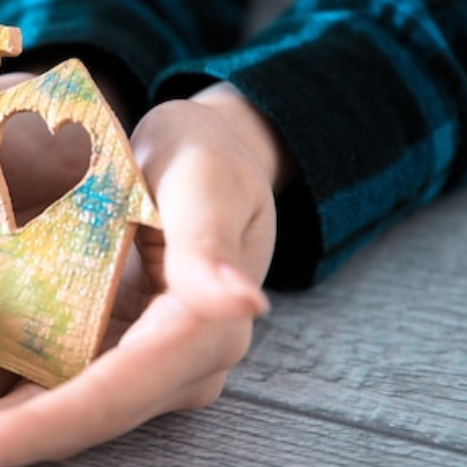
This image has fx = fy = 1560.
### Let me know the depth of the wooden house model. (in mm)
The wooden house model sits about 355 millimetres away.

